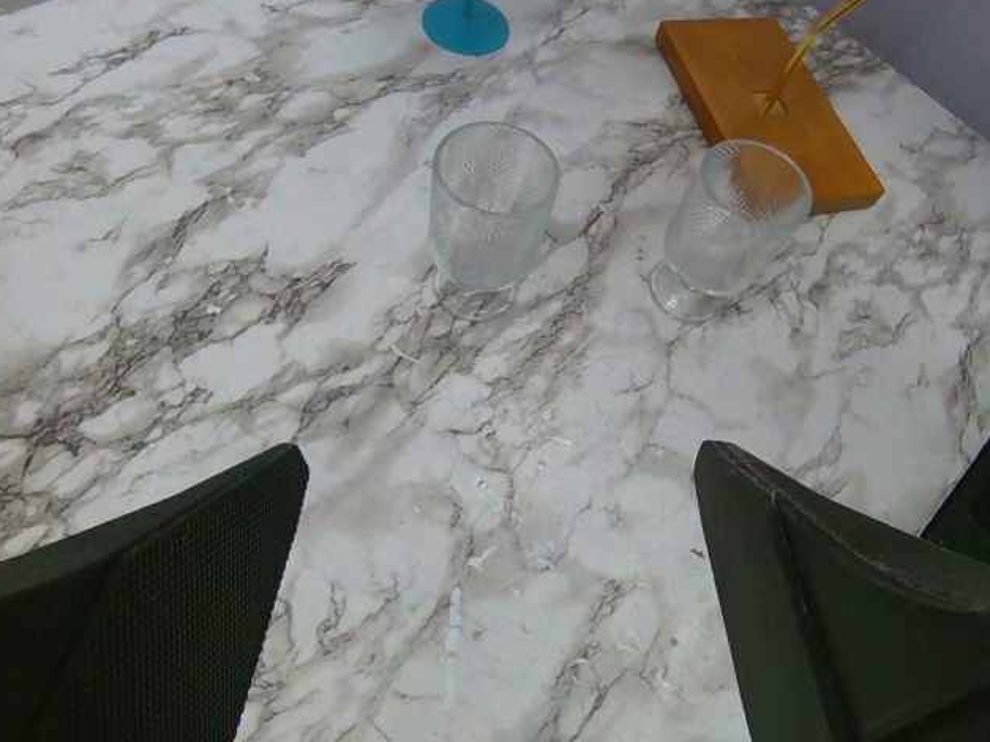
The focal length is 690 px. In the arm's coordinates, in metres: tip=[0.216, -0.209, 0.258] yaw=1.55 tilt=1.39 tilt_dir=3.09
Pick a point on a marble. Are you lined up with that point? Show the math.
Marble: at (179, 133)
Spot straight below the gripper: (440, 635)
Gap right in the picture ≈ -0.202 m
Gap up in the picture ≈ 0.327 m
Picture right, in the arm's axes = (cos(yaw), sin(yaw)) = (cos(1.55), sin(1.55)) = (0.021, 1.000)
Picture up, in the arm's axes = (-sin(yaw), cos(yaw)) = (-1.000, 0.021)
Move = gap right · picture right + gap up · picture up = -0.202 · (0.021, 1.000) + 0.327 · (-1.000, 0.021) = (-0.331, -0.195) m
Goal = tip + move = (0.216, -0.209) + (-0.331, -0.195) = (-0.115, -0.404) m
Distance to move = √((-0.331)² + (-0.195)²) = 0.384 m
Lined up (within 0.02 m)? 0.384 ≥ 0.02, so no
